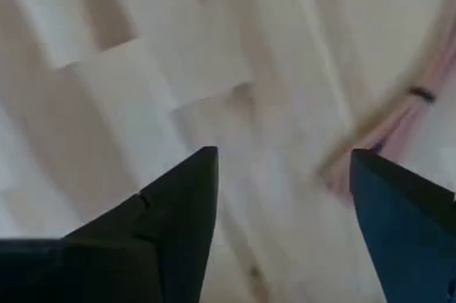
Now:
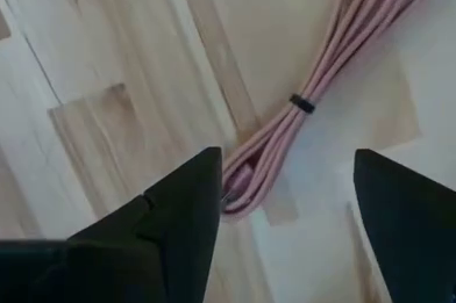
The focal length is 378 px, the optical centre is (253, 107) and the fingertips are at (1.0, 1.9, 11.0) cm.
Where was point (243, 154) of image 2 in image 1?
[369, 144]
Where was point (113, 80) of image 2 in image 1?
[239, 80]
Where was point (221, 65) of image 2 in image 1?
[343, 62]
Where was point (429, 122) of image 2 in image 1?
out of view
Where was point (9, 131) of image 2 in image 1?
[130, 133]
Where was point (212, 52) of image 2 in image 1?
[336, 50]
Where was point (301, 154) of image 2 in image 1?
[419, 142]
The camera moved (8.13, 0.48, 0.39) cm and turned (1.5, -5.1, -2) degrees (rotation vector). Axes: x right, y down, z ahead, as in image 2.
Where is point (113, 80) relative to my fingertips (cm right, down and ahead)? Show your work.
Same point in image 1: (239, 80)
Lens distortion: small
Without the rotation = (239, 80) rotated by (-1.5, 5.1, 2) degrees = (273, 90)
Shift in x = 273 − 113 = 160 px
Pixels from centre = 273 − 253 = 20 px
Depth = (focal length × move right − pixels from centre × move ahead) ÷ shift = (378 × 8.13 − 20 × 0.39) ÷ 160 = (3073.14 − 7.8) ÷ 160 = 3065.34 ÷ 160 = 19.2 cm
Right of the camera = (x − centre x) × depth ÷ focal length = (113 − 253) × 19.2 ÷ 378 = -7.1 cm
Down from the camera = (y − centre y) × depth ÷ focal length = (80 − 107) × 19.2 ÷ 378 = -1.4 cm
Offset = (right, down, depth) − fingertips = (-7.1, -1.4, 19.2) − (1.0, 1.9, 11.0) = (-8.1, -3.3, 8.2) cm
Would closing now pinch that exact spot? no
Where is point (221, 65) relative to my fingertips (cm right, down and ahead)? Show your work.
Same point in image 1: (343, 62)
Lens distortion: small
Without the rotation = (343, 62) rotated by (-1.5, 5.1, 2) degrees = (381, 75)
Shift in x = 381 − 221 = 160 px
Pixels from centre = 381 − 253 = 128 px
Depth = (focal length × move right − pixels from centre × move ahead) ÷ shift = (378 × 8.13 − 128 × 0.39) ÷ 160 = (3073.14 − 49.92) ÷ 160 = 3023.22 ÷ 160 = 18.9 cm
Right of the camera = (x − centre x) × depth ÷ focal length = (221 − 253) × 18.9 ÷ 378 = -1.6 cm
Down from the camera = (y − centre y) × depth ÷ focal length = (65 − 107) × 18.9 ÷ 378 = -2.1 cm
Offset = (right, down, depth) − fingertips = (-1.6, -2.1, 18.9) − (1.0, 1.9, 11.0) = (-2.6, -4.0, 7.9) cm
Would closing now pinch that exact spot? no
